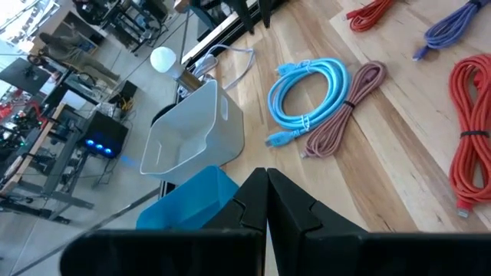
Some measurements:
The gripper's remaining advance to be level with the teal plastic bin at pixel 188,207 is 26 cm.
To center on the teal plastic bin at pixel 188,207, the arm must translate left.
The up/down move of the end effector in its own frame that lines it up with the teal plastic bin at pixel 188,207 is 19 cm down.
